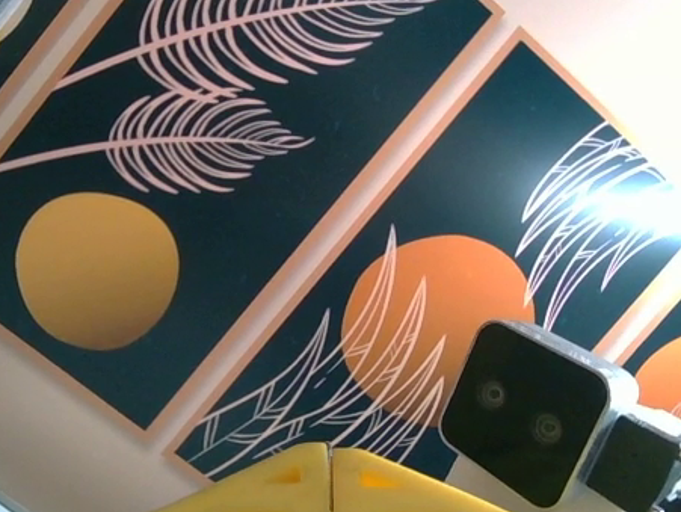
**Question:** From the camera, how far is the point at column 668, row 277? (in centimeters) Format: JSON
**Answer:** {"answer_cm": 71.6}

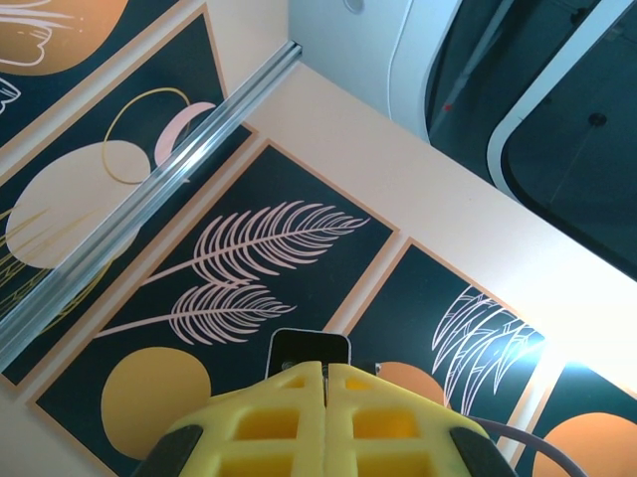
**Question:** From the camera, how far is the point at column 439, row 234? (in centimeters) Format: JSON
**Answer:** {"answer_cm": 76.6}

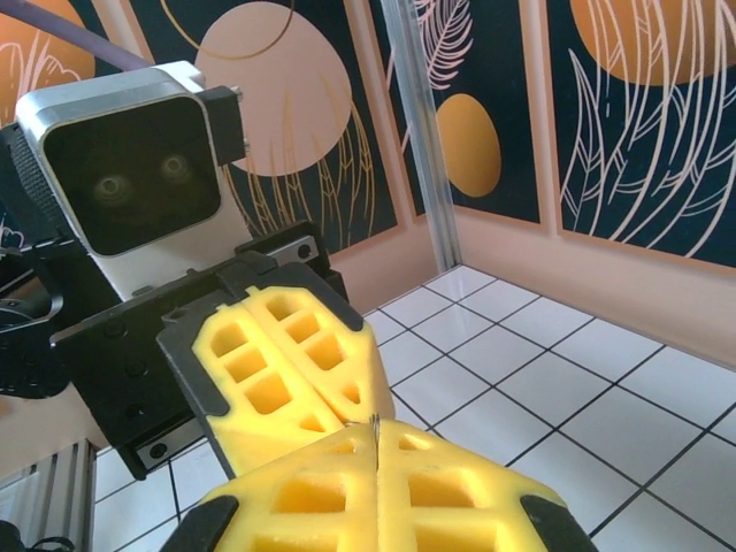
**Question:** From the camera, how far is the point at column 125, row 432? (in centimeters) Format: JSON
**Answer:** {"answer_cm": 15.1}

